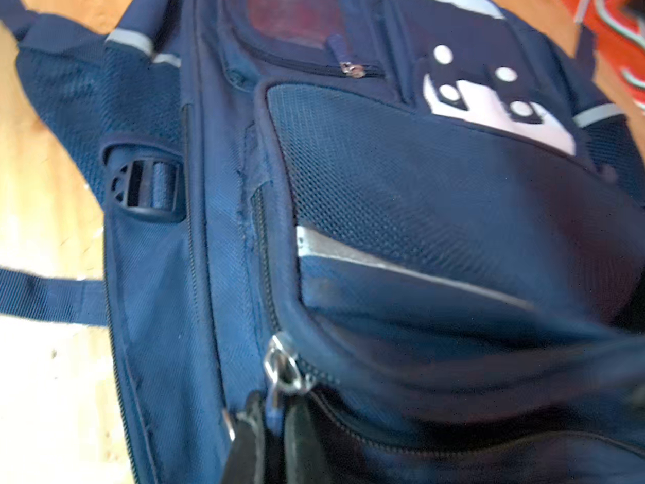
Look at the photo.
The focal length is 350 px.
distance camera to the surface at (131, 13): 210 millimeters.
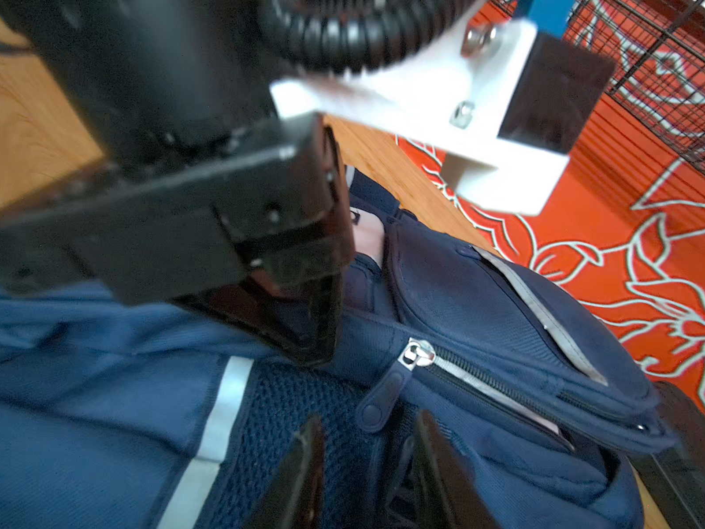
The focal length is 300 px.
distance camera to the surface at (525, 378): 138 millimeters.
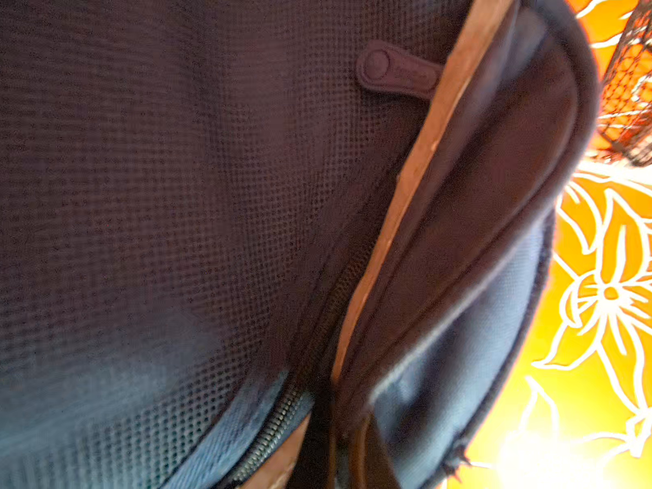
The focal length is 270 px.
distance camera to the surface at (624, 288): 508 millimeters.
